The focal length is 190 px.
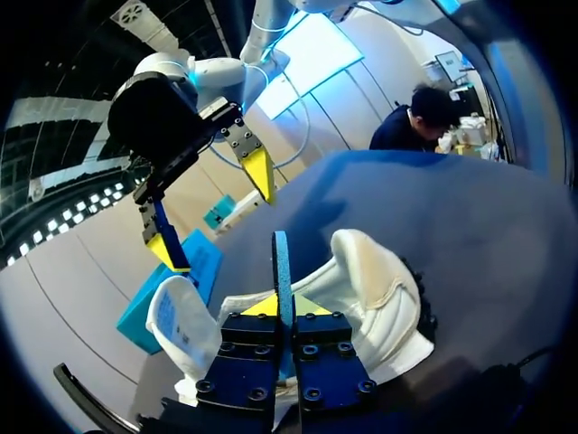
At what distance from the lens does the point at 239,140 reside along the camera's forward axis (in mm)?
131

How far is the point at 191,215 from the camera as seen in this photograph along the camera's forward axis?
2.441 meters

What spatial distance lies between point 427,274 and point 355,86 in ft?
7.260

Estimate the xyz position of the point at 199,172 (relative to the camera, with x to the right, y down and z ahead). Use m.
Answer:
(-1.104, -0.619, 2.170)

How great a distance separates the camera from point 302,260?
0.336 metres

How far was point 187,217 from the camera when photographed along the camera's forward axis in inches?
96.74

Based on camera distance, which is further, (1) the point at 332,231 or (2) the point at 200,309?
(1) the point at 332,231

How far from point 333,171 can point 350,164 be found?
0.242 feet

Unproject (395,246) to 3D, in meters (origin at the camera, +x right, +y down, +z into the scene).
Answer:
(0.140, 0.032, 0.218)

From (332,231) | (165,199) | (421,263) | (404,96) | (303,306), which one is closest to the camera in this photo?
(303,306)

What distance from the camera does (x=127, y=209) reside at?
1.906 m

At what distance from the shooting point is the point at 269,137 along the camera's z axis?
1.923 meters

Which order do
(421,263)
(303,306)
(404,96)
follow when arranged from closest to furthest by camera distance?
(303,306) < (421,263) < (404,96)

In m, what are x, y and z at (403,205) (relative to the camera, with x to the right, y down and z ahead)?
(0.185, -0.025, 0.264)

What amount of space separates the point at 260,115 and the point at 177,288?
2091 mm

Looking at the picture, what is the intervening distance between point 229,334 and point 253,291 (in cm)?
30.0

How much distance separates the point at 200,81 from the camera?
0.217 m

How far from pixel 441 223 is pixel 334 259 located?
172 millimetres

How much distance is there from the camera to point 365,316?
8.2 cm

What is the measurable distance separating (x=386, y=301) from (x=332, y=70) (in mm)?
1624

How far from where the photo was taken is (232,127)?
138 mm

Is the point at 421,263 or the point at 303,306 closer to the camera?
the point at 303,306

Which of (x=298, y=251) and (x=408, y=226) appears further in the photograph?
(x=298, y=251)
